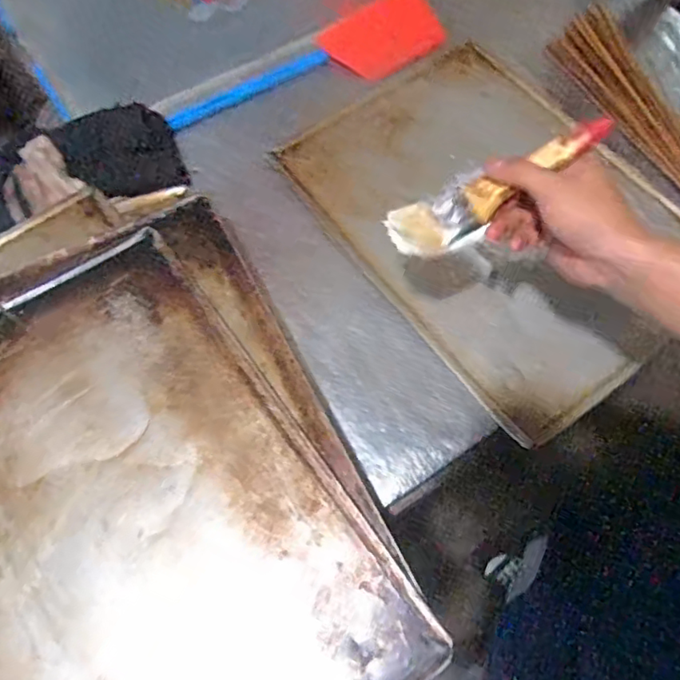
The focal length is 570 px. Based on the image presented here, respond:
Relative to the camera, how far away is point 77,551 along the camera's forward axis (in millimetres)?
436

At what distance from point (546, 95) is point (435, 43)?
15.8cm

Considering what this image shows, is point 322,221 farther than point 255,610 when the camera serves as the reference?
Yes

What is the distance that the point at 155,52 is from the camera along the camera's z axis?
2.228 ft

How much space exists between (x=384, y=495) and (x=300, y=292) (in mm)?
225

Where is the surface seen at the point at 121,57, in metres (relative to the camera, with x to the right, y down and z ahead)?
(-0.252, -0.325, 0.669)

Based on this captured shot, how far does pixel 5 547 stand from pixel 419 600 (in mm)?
310

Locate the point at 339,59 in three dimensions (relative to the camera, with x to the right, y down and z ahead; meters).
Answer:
(-0.001, -0.358, 0.733)

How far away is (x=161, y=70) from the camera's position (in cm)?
69.9

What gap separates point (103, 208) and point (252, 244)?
0.152m

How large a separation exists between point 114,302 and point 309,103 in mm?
361

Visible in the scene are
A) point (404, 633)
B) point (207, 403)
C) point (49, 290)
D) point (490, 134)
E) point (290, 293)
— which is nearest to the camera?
point (404, 633)

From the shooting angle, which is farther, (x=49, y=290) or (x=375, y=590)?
(x=49, y=290)

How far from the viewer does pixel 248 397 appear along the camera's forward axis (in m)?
0.486

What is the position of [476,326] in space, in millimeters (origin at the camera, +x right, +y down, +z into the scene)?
(140, -14, 582)

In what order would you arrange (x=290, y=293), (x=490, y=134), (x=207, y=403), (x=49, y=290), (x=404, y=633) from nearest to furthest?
(x=404, y=633)
(x=207, y=403)
(x=49, y=290)
(x=290, y=293)
(x=490, y=134)

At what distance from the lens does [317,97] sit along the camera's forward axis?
71.7cm

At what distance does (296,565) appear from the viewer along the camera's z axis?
1.425 ft

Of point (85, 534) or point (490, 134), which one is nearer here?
point (85, 534)

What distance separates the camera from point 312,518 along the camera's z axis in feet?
1.458

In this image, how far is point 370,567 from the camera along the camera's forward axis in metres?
0.426

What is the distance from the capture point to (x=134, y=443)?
0.467 meters

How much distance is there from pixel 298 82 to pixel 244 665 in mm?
639
